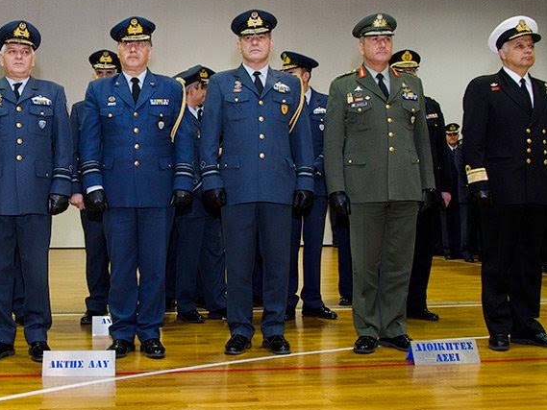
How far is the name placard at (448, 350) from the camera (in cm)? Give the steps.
Endpoints: (407, 354), (479, 352)
Actual size ≈ 38.1 cm
Apparent size = √((479 - 407)² + (354 - 352)²) = 72 px
Focal length ≈ 760 px
Distance = focal length × actual size / apparent size = 760 × 38.1 / 72 = 402.2 cm
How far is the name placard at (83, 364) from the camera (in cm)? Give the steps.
Endpoints: (41, 364), (116, 364)
Actual size ≈ 37.7 cm
Apparent size = 116 - 41 = 75 px
Distance = focal length × actual size / apparent size = 760 × 37.7 / 75 = 382.0 cm
